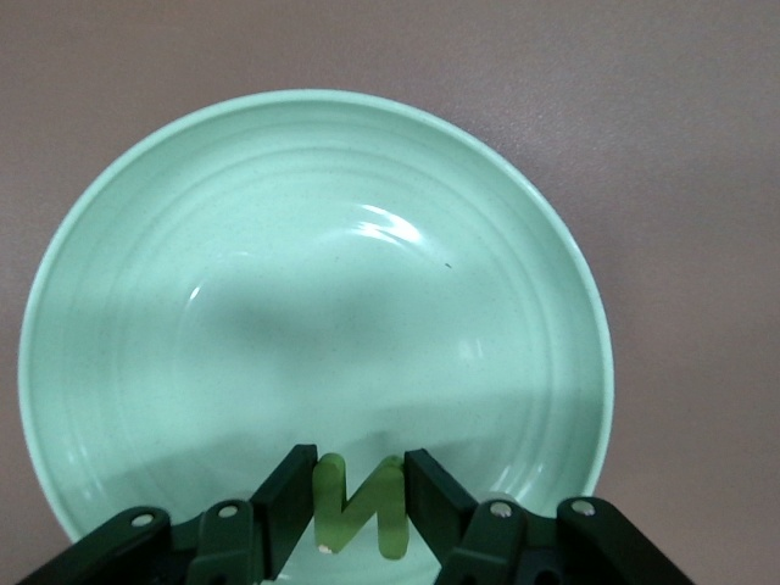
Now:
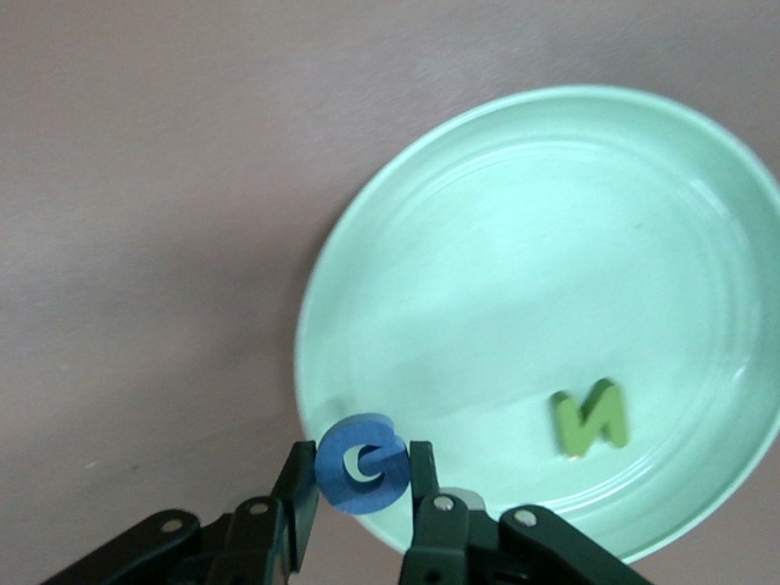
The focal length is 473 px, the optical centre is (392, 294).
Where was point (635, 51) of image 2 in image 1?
[458, 79]
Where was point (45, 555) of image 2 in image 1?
out of view
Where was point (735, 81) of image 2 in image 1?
[568, 126]
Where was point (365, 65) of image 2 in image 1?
[171, 54]
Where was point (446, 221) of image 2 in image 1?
[231, 224]
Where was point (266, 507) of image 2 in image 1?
on the gripper
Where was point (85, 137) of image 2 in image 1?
out of view
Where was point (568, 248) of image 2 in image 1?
[364, 276]
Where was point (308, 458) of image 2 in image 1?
on the gripper
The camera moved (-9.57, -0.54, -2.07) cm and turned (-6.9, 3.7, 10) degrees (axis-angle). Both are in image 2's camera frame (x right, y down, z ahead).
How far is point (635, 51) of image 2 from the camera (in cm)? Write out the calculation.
Same point in image 1: (458, 79)
Lens distortion: small
With the camera's turn undone = (458, 79) rotated by (6.9, -3.7, -10) degrees = (385, 1)
Disparity in x = 385 - 635 = -250 px
Pixels from centre = 385 - 392 = -7 px
Depth = (focal length * move right - pixels from centre * move ahead) / disparity = (473 * (-9.57) - (-7) * (-2.07)) / (-250) = (-4526.61 - 14.49) / (-250) = -4541.1 / (-250) = 18.2 cm
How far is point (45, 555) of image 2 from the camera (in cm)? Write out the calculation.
Same point in image 1: out of view, so can't triangulate
Depth by eye ≈ 20.7 cm
